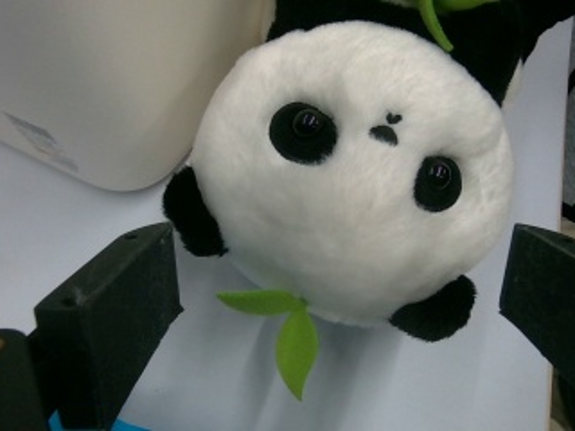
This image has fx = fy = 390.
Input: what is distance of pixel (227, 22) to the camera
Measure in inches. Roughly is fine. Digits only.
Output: 8
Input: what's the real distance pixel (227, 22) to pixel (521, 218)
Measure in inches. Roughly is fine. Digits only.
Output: 8
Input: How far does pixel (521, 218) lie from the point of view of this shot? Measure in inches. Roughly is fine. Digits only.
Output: 9
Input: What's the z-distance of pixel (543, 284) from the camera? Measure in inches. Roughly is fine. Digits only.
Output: 3
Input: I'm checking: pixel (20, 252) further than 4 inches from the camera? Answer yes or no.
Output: Yes
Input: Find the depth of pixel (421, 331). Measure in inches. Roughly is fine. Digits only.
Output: 6
